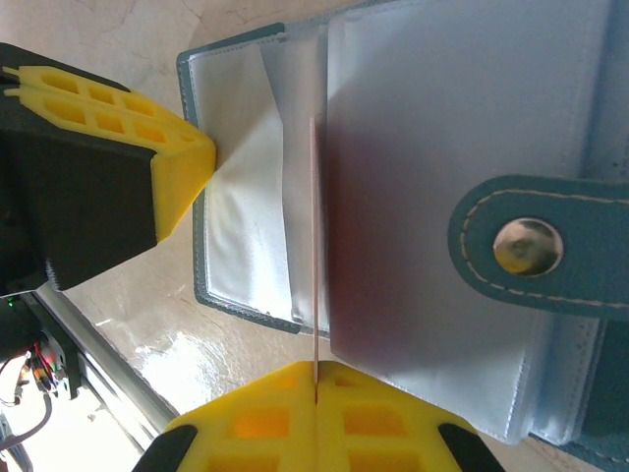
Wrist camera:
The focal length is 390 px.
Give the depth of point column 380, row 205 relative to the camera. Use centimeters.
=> About 10 cm.
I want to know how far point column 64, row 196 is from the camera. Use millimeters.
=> Maybe 104 mm.
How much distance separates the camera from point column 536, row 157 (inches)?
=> 3 in, roughly.
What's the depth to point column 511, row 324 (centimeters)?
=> Roughly 8 cm from the viewpoint.
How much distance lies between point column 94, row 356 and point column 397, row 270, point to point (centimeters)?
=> approx 31 cm
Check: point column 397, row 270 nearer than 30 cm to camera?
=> Yep
